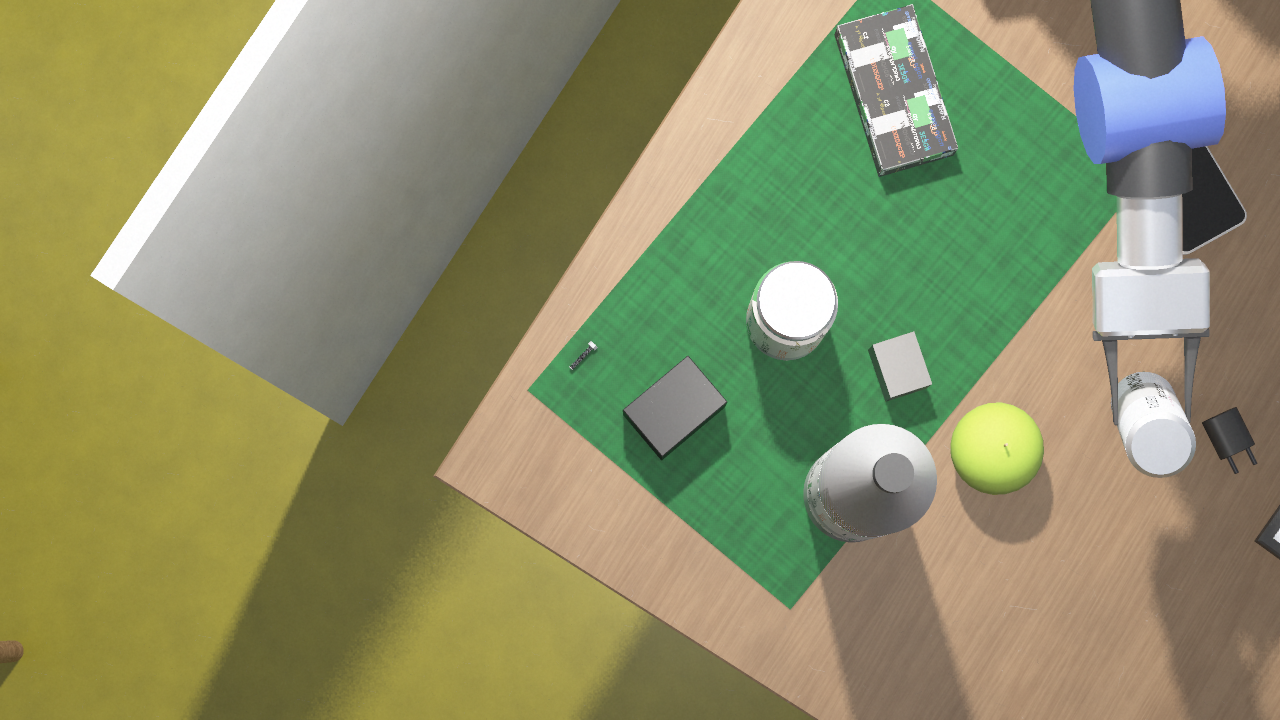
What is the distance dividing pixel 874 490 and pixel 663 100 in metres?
1.239

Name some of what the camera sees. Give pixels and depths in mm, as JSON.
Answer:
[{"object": "jar", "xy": [791, 310], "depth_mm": 1725}, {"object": "box", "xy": [674, 407], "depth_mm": 1795}]

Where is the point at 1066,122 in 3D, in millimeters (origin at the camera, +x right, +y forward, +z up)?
(398, 1880, 222)

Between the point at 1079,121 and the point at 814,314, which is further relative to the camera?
the point at 814,314

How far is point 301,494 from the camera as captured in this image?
2.637 metres

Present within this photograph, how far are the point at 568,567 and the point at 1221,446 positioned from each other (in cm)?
103.2

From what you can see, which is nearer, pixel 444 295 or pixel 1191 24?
pixel 1191 24

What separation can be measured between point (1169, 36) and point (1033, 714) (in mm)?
643

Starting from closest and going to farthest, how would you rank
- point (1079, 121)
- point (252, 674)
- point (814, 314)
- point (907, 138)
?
1. point (1079, 121)
2. point (814, 314)
3. point (907, 138)
4. point (252, 674)

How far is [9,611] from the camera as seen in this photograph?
8.593 ft

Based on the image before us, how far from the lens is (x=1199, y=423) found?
1848mm

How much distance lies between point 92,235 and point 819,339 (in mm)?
1288

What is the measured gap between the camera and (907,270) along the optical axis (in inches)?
73.36

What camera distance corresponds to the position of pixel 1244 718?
181.6 cm

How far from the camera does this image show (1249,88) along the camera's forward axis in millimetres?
1885

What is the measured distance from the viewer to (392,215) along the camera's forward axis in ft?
7.220

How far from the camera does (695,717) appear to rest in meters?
2.604

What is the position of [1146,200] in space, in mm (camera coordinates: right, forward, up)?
(390, 1550, 123)
